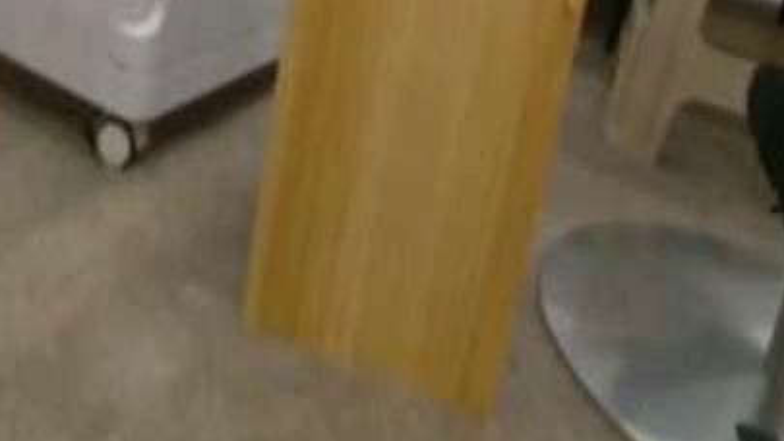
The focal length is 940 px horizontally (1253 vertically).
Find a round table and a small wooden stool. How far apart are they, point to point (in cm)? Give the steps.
Round table: pixel (759, 378), depth ≈ 96.5 cm
Small wooden stool: pixel (432, 45), depth ≈ 77.5 cm
Offset across the image ≈ 44.3 cm
Depth offset = 96.5 - 77.5 = 19.0 cm
Total distance = √(offset across the image² + depth offset²) = √(44.3² + 19.0²) = 48.2 cm
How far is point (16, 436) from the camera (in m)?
0.690
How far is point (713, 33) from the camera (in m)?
1.479
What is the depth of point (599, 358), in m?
0.929
